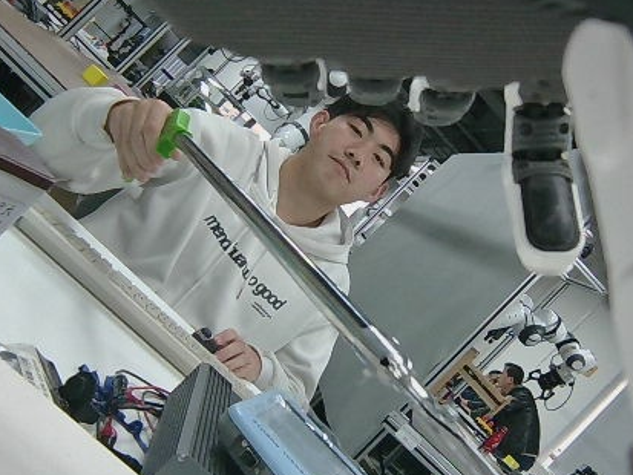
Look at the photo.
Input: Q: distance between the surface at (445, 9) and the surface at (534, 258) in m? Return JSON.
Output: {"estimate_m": 0.131}
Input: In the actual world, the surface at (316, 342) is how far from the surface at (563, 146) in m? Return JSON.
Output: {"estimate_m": 1.161}
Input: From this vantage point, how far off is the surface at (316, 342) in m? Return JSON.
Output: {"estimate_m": 1.338}
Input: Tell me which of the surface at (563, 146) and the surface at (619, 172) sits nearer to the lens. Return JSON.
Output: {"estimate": "surface at (619, 172)"}
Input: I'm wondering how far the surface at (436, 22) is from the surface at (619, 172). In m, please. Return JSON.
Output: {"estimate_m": 0.031}
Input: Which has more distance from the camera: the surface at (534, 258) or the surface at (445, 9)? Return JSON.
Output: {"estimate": "surface at (534, 258)"}
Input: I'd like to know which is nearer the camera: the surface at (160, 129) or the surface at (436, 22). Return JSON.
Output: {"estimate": "surface at (436, 22)"}
